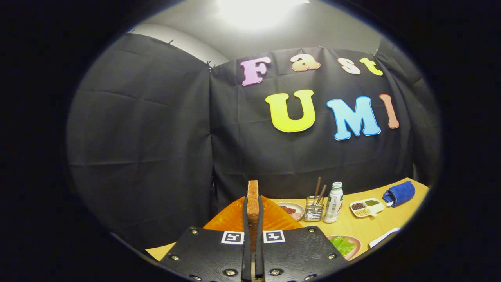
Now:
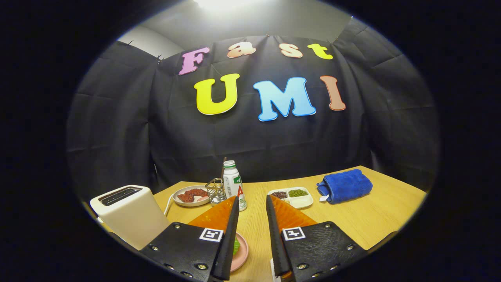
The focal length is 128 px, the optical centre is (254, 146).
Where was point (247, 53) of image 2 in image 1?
[313, 67]
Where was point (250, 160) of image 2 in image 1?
[326, 177]
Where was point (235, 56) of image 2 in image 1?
[301, 70]
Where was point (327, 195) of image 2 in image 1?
[391, 201]
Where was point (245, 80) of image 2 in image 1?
[317, 96]
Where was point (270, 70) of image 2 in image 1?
[337, 87]
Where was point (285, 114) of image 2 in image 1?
[357, 134]
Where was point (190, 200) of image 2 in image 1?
hidden
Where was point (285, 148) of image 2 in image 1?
[357, 164]
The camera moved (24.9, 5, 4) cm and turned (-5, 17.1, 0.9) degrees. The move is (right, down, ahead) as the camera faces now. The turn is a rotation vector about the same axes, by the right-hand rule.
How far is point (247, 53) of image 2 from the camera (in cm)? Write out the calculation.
In image 1: (313, 67)
Lens distortion: too large to triangulate
Depth ≈ 69.7 cm
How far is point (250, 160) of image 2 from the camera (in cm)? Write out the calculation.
In image 1: (326, 177)
Lens distortion: too large to triangulate
Depth ≈ 72.2 cm
